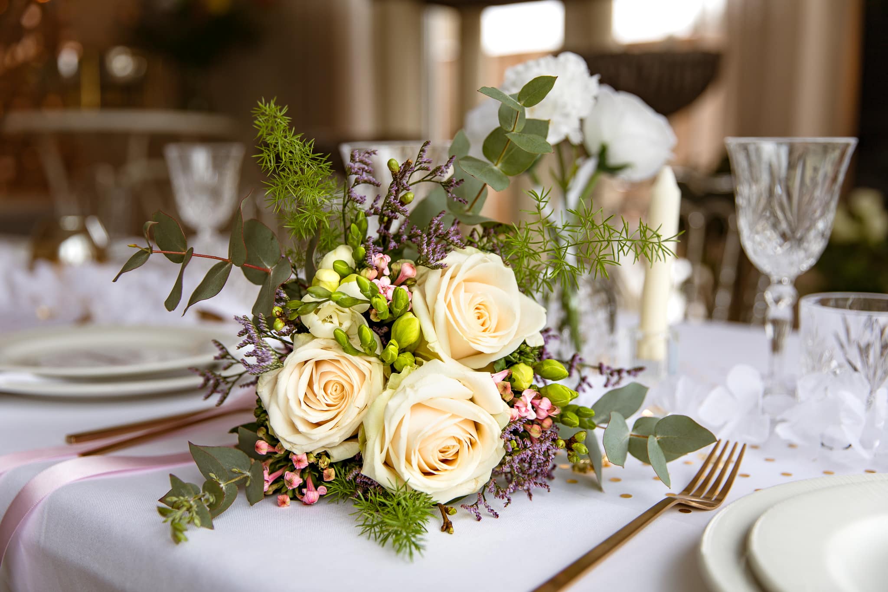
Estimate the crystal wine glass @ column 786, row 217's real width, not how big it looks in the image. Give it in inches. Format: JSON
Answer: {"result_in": 3.0}
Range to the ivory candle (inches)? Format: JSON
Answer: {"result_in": 35.6}
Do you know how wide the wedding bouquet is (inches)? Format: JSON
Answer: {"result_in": 11.1}
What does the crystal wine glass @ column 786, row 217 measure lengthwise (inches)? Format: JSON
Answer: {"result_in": 8.2}
